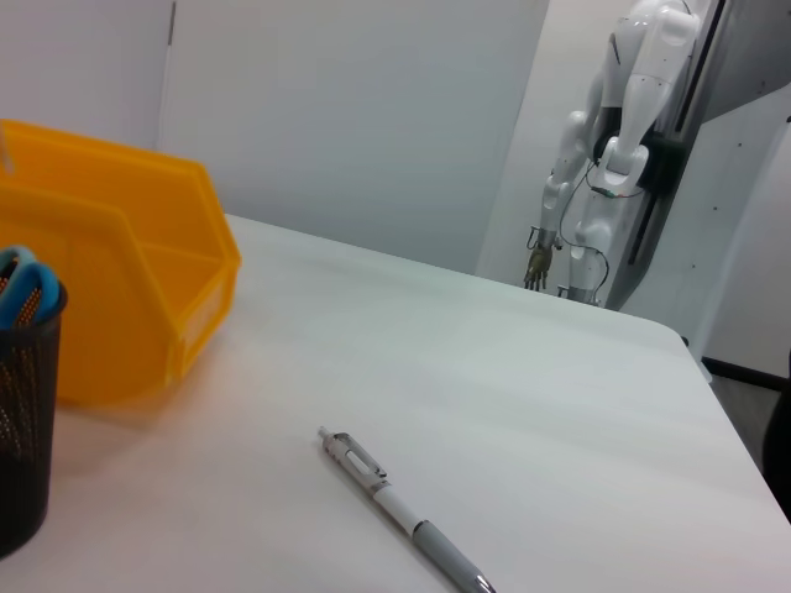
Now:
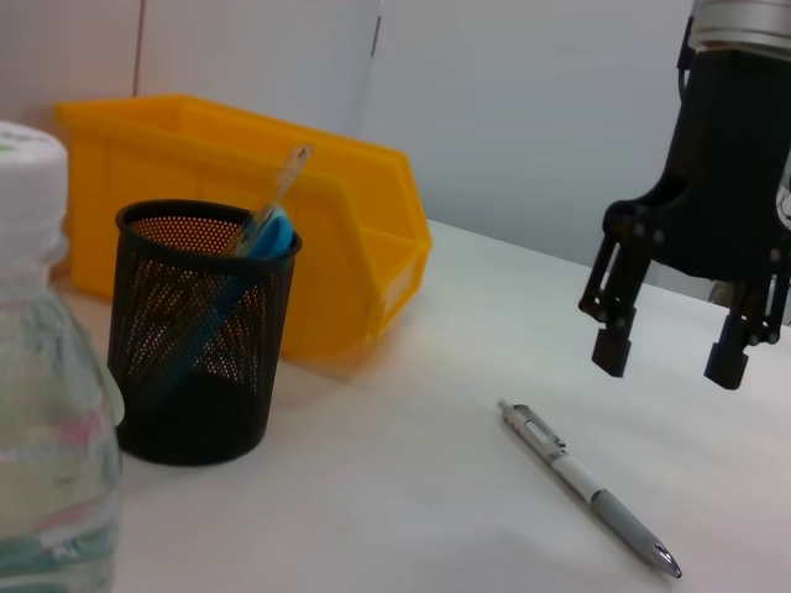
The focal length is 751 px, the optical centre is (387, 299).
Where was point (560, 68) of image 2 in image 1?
[367, 59]
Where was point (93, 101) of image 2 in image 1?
out of view
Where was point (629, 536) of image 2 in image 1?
[451, 570]
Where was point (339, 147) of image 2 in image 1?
[125, 160]
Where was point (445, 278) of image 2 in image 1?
[262, 288]
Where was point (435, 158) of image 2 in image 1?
[247, 154]
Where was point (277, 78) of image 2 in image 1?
[53, 76]
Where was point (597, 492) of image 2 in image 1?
[419, 524]
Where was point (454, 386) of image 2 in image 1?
[271, 416]
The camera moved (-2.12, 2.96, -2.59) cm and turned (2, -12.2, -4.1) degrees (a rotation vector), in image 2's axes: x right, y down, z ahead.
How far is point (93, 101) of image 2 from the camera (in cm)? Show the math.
Same point in image 1: out of view, so can't triangulate
Depth ≈ 48.6 cm
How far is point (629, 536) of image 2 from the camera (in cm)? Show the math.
Same point in image 1: (451, 570)
Lens distortion: small
Without the rotation = (451, 570) rotated by (-2, 12.2, 4.1) degrees = (598, 622)
Parallax in y = 622 - 536 = 86 px
Pixels from centre = 622 - 299 = 323 px
Depth = (focal length × move down - pixels from centre × move ahead) / parallax = (751 × 2.96 - 323 × (-2.59)) / 86 = (2222.96 - (-836.57)) / 86 = 3059.53 / 86 = 35.6 cm
